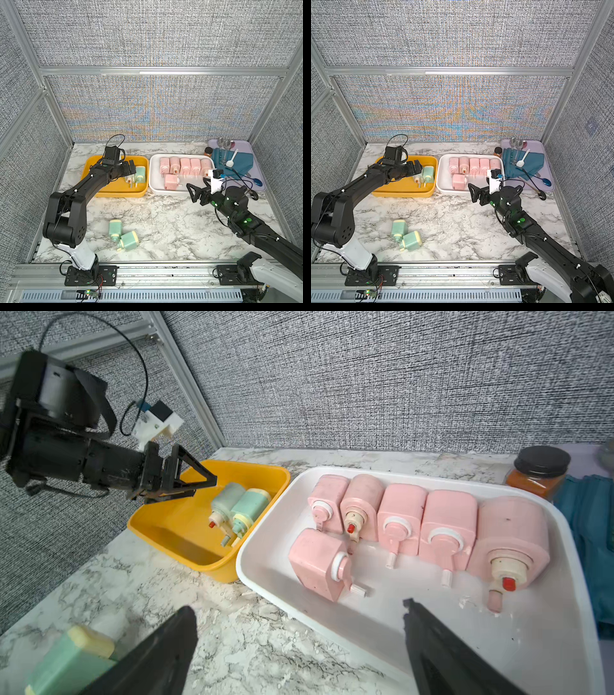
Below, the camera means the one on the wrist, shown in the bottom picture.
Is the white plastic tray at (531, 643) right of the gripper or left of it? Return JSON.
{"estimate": "right"}
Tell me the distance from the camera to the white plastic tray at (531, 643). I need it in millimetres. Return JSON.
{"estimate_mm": 216}
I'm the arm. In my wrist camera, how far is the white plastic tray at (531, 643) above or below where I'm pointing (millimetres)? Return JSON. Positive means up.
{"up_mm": -132}
